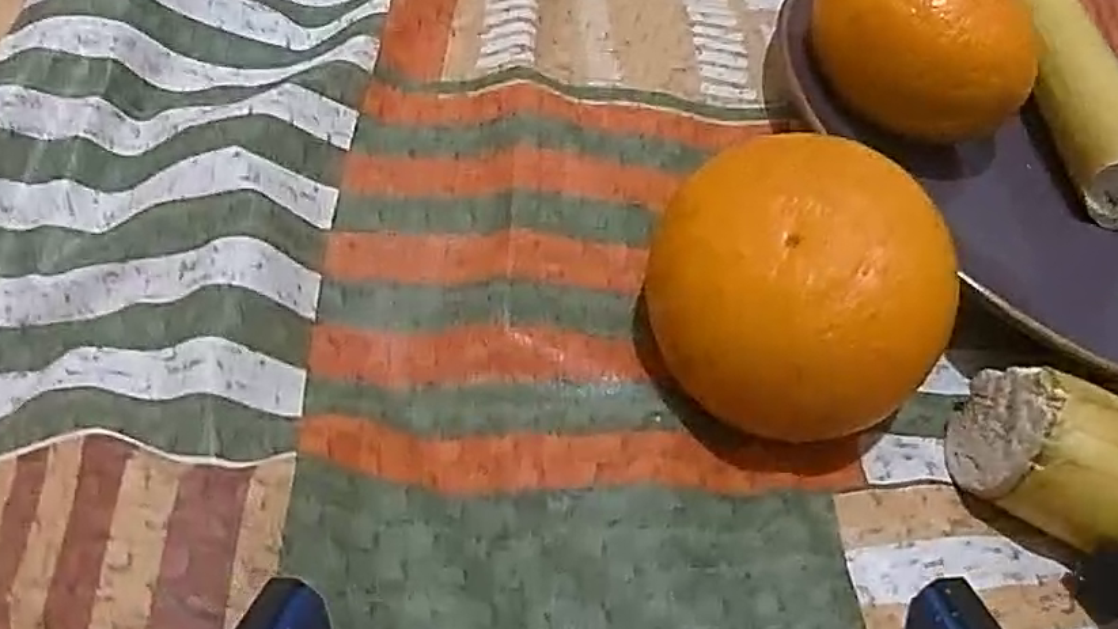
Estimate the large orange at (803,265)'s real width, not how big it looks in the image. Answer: About 6.2 cm, judging by the image.
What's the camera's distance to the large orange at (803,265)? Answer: It's roughly 14.7 cm from the lens.
